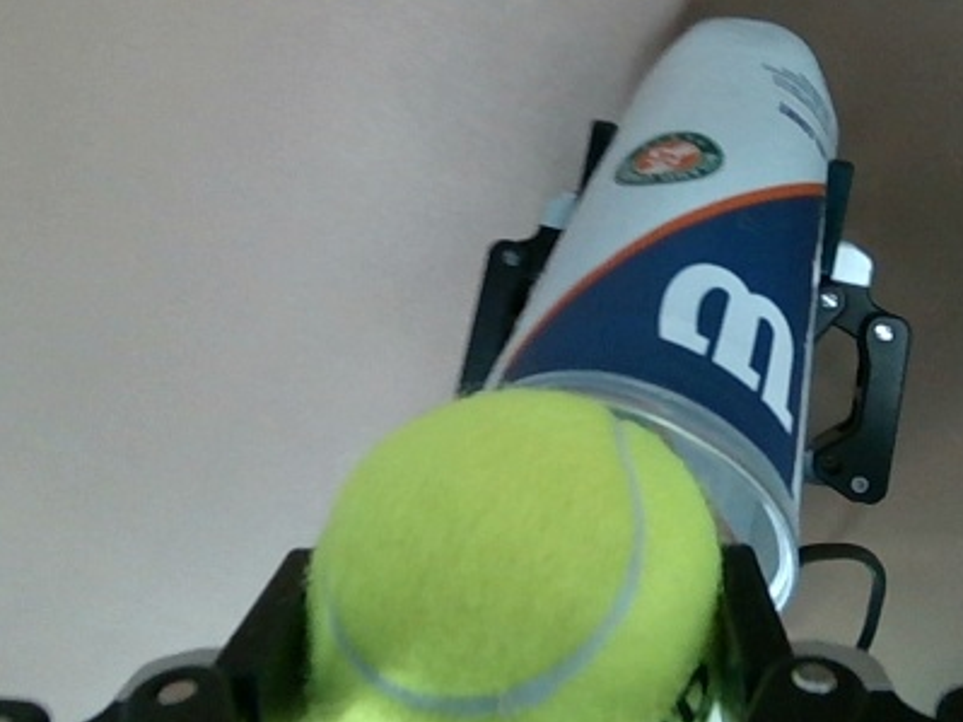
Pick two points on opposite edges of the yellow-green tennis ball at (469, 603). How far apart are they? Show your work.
Real size ≈ 5.7 cm
Opposite edges: (310, 603), (715, 603)
Apparent size = 715 − 310 = 405 px
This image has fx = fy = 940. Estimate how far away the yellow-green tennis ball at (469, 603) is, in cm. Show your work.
Distance = focal length × real size / apparent size = 940 × 5.7 / 405 = 13.2 cm
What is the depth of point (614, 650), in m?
0.120
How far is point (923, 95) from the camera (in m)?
0.335
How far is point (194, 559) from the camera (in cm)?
70.7
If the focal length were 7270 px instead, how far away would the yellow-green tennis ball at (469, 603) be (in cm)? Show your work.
Distance = focal length × real size / apparent size = 7270 × 5.7 / 405 = 102.3 cm
